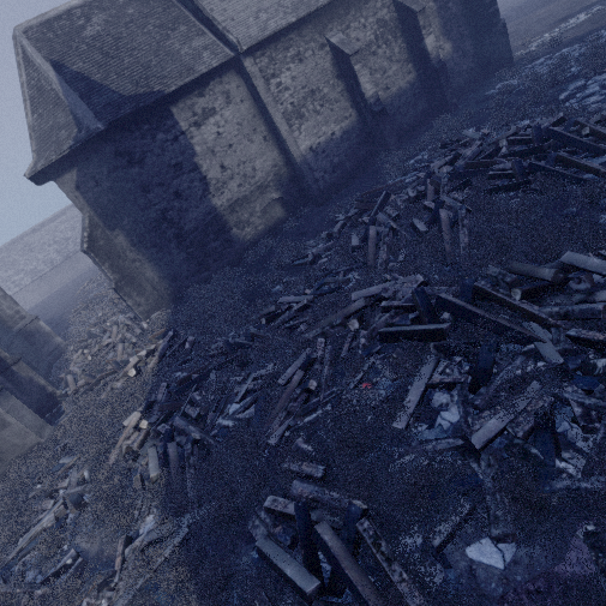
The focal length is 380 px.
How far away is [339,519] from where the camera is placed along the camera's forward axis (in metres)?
4.73

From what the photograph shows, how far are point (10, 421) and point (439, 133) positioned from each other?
18.9 m

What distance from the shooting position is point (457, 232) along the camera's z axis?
910cm

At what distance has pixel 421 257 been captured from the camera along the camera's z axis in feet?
29.3

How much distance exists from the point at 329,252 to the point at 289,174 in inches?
291

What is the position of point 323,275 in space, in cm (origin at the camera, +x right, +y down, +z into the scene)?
(62, -80, 1133)

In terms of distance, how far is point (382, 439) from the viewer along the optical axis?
5698 millimetres

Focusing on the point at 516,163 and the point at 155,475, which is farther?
the point at 516,163

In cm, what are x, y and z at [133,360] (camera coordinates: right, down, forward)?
(-546, 188, 1254)

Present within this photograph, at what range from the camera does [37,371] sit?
14582 millimetres

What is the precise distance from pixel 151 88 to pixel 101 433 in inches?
485

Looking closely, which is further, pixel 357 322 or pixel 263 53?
pixel 263 53

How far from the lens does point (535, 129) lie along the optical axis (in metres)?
10.5

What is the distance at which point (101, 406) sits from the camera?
11.6m

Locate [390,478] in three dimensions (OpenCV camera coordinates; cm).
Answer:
(112, 224, 482)

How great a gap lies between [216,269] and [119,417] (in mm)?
8022

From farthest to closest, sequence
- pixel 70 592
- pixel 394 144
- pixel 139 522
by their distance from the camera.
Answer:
pixel 394 144, pixel 139 522, pixel 70 592

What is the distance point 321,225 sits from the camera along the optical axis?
53.0ft

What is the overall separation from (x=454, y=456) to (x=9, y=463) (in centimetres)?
1325

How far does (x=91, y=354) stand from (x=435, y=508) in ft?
52.1

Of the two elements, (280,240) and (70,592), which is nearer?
(70,592)

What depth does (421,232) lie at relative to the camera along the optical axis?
9358 mm

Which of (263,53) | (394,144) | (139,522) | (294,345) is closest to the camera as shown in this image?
(139,522)
